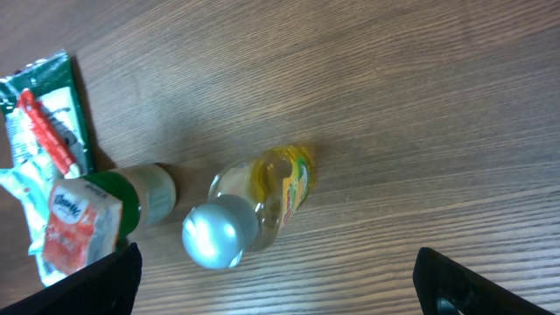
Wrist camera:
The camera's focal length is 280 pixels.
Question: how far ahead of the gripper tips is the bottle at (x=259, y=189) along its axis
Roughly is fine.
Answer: About 66 mm.

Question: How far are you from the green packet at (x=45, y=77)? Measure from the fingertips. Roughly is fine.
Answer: About 403 mm.

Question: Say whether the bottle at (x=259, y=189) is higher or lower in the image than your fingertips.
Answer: Higher.

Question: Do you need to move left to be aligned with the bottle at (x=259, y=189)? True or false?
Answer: True.

